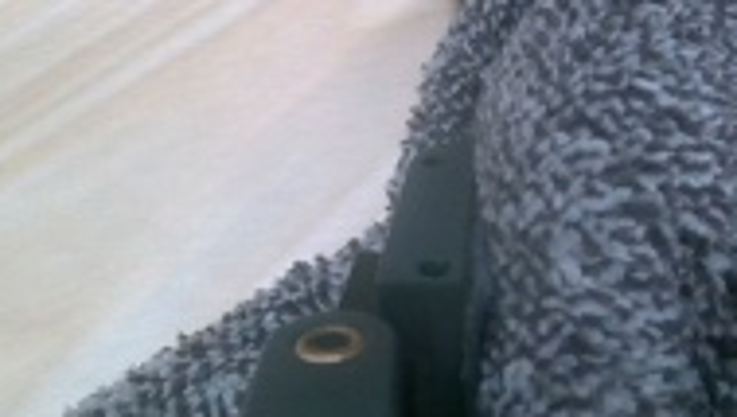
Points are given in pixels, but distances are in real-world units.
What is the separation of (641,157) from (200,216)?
80 millimetres

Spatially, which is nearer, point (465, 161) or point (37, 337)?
point (465, 161)

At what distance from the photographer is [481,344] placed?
0.072 metres

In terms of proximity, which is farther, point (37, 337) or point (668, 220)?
point (37, 337)

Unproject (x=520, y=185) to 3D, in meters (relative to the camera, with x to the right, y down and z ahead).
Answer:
(0.014, -0.002, 0.075)

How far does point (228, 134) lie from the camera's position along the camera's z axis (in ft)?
0.457

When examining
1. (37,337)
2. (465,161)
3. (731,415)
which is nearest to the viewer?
(731,415)

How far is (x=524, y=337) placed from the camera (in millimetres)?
67

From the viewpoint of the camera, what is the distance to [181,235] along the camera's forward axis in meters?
0.133

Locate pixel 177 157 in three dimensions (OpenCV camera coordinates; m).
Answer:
(-0.029, -0.008, 0.138)

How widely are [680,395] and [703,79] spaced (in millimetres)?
29

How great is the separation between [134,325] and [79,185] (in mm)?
24

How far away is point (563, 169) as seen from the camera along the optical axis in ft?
0.236

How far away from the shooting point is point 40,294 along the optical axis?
13.0 centimetres

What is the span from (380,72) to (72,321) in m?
0.060

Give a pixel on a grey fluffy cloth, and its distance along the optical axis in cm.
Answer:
(731, 21), 7.6 cm

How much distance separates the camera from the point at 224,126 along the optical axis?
140 mm

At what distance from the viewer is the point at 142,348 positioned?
0.126 metres
